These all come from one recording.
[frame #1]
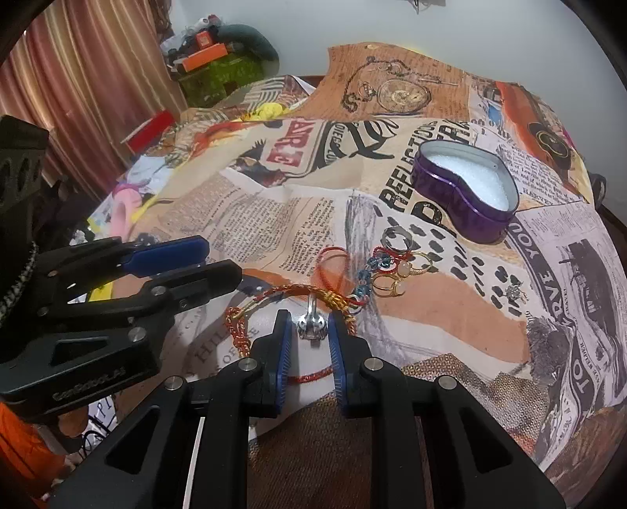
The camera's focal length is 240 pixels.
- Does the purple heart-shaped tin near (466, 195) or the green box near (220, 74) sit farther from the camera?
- The green box.
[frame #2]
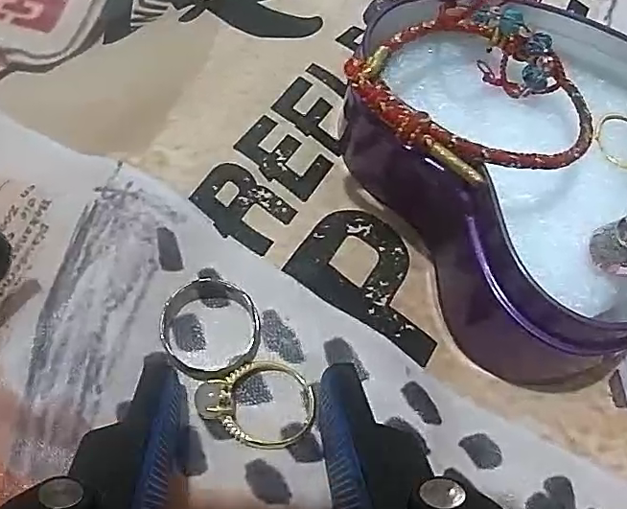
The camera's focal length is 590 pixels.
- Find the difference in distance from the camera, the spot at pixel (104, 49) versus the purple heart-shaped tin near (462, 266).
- 6.1 cm.
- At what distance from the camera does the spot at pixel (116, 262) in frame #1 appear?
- 11.4 cm.
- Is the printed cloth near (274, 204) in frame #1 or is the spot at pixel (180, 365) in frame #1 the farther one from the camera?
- The printed cloth near (274, 204) in frame #1.
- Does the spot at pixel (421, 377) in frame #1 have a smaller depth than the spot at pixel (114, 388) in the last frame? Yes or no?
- Yes.
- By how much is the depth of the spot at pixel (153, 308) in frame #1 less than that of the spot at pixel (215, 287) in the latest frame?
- 5.3 cm.
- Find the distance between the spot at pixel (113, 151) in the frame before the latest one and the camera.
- 111.9 cm.
